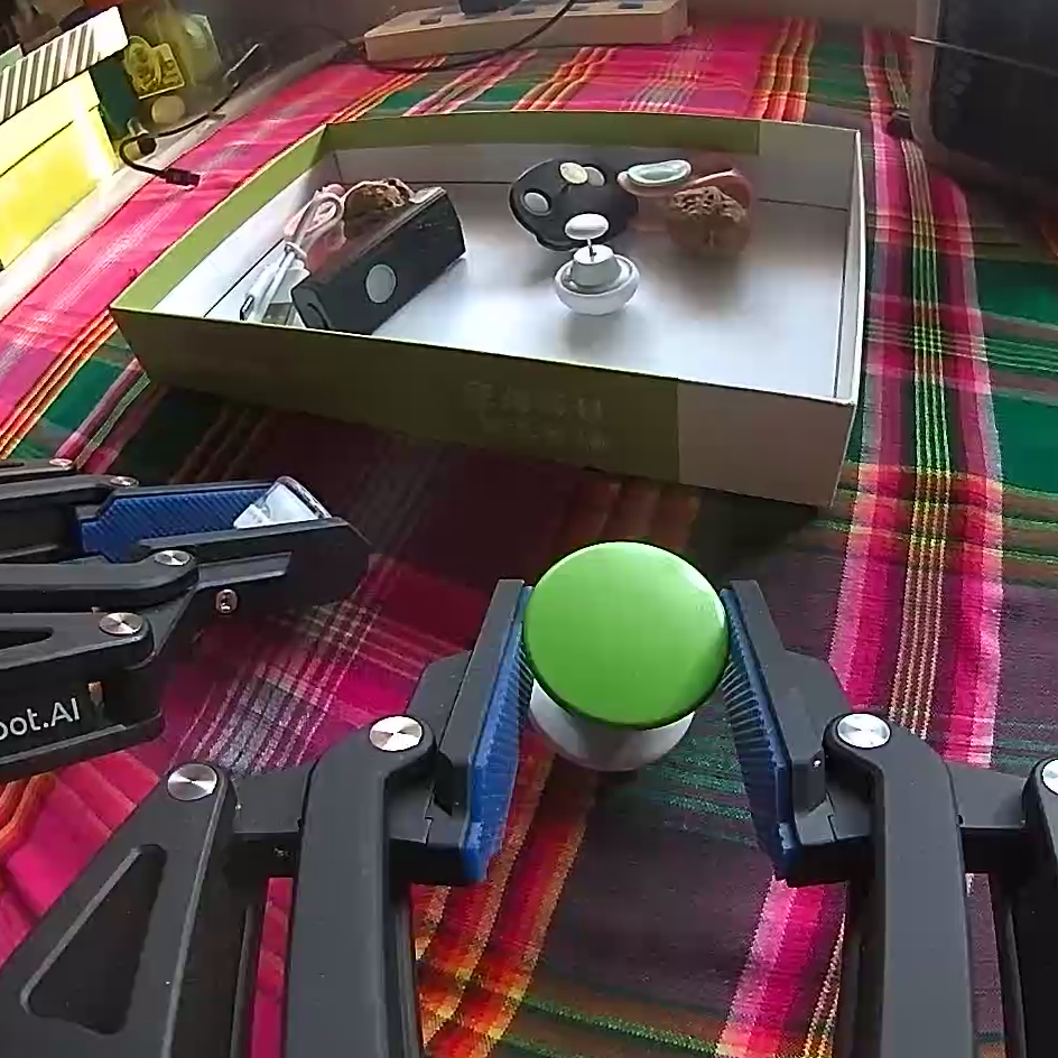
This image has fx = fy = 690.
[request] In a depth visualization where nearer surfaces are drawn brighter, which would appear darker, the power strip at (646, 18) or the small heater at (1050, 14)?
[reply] the power strip
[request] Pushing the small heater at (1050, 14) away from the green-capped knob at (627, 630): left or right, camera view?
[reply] right
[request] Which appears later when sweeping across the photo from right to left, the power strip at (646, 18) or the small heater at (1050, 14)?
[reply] the power strip
